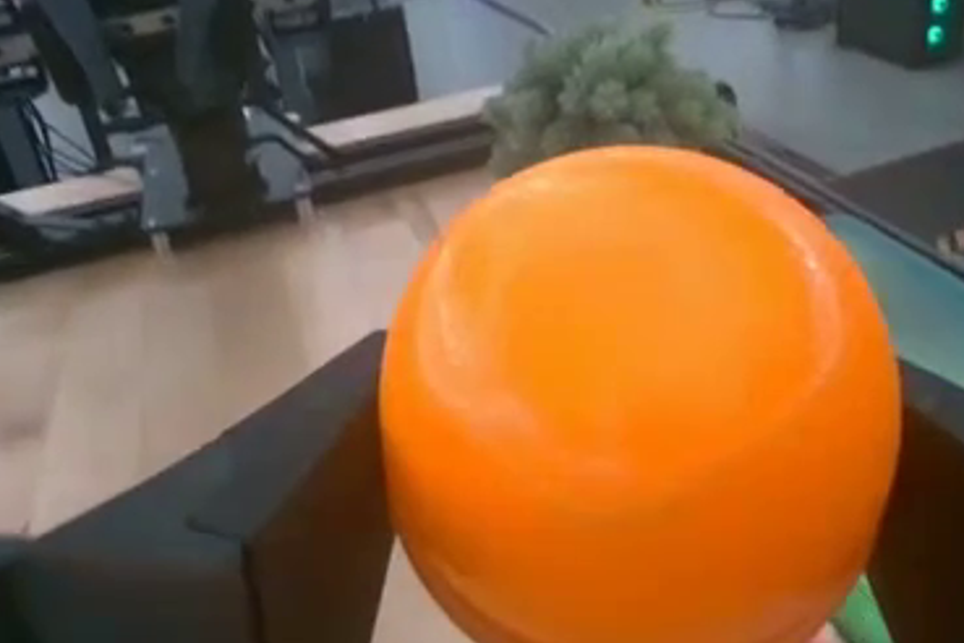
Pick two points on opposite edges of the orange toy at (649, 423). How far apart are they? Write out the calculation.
Real span ~ 5.1 cm
Opposite edges: (382, 423), (897, 423)
Span in the image = 897 - 382 = 515 px
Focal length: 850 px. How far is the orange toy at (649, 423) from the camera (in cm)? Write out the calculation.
Depth = focal length * real span / span in the image = 850 * 5.1 / 515 = 8.4 cm
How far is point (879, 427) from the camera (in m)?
0.08
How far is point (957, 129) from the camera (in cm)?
295.9
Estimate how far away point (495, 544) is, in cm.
7.9
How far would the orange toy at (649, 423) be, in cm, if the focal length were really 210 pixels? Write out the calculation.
Depth = focal length * real span / span in the image = 210 * 5.1 / 515 = 2.1 cm
